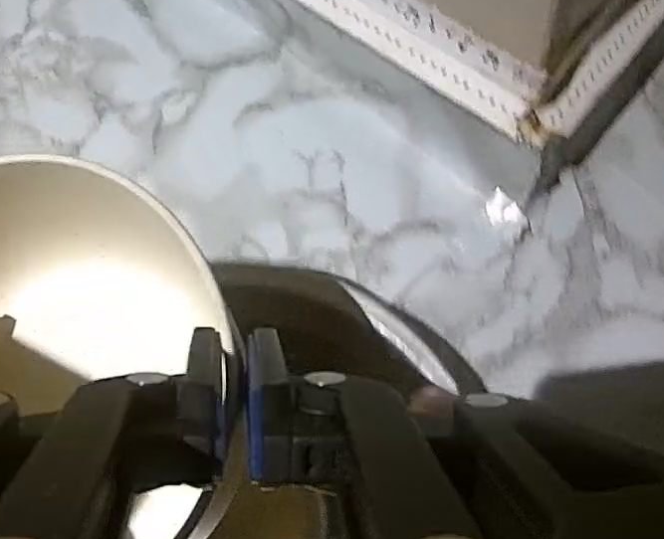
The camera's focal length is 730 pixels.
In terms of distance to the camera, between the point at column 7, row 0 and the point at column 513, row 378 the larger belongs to the point at column 7, row 0.
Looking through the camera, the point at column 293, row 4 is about 357 mm away.
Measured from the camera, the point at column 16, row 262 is 188 mm away.
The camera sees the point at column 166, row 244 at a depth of 174 mm.
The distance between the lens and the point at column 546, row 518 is 69 mm.
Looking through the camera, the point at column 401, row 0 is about 314 mm away.
